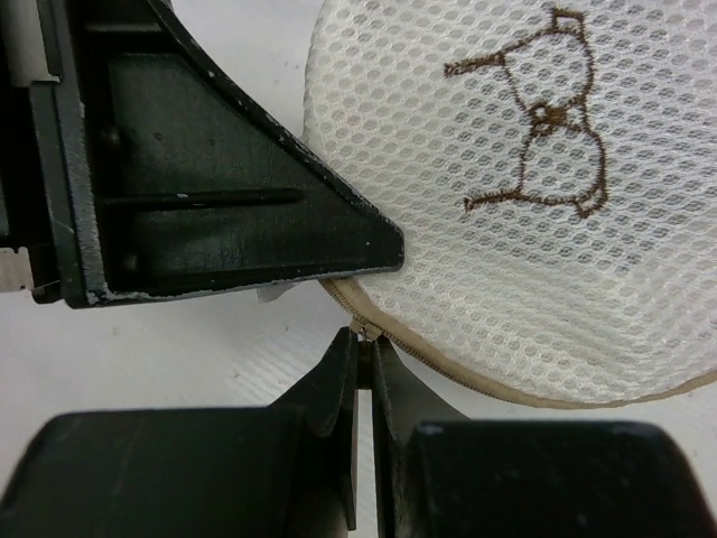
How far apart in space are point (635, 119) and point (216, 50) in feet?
0.875

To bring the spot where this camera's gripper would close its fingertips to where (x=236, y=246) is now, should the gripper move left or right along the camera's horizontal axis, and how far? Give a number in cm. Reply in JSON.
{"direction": "left", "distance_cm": 3.4}

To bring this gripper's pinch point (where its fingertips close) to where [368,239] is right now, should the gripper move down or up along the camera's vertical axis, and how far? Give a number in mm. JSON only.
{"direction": "up", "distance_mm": 29}

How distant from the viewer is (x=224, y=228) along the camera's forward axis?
117 mm

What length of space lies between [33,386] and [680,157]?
356mm

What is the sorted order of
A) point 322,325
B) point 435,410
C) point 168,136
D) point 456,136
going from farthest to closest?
1. point 322,325
2. point 456,136
3. point 168,136
4. point 435,410

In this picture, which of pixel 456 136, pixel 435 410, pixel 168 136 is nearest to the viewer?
pixel 435 410

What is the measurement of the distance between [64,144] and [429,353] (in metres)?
0.105

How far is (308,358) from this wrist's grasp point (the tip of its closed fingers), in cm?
10.6

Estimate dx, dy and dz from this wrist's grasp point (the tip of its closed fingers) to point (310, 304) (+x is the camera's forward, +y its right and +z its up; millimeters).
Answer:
(102, -31, 2)

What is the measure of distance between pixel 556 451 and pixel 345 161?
0.117 metres

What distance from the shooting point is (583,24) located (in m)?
0.123

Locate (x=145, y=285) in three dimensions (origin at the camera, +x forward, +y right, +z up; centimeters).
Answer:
(11.1, -5.6, -0.2)

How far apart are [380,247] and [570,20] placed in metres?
0.084

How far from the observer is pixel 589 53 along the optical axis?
0.408ft

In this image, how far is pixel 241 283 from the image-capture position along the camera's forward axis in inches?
4.69

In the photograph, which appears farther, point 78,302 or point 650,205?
point 650,205

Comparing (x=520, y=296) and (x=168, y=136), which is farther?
(x=520, y=296)

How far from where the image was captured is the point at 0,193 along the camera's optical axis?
9.0 centimetres

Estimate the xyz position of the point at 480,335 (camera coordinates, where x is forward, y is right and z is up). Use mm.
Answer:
(133, 34, -18)

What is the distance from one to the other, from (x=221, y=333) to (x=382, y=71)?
0.182 meters

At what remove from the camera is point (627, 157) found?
12.5cm

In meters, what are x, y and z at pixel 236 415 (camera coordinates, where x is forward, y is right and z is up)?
(0.035, -0.011, -0.011)

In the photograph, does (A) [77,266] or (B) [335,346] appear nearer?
(A) [77,266]

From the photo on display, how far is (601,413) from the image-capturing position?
214mm

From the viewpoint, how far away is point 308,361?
24.7 centimetres

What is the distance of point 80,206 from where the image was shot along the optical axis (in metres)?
0.095
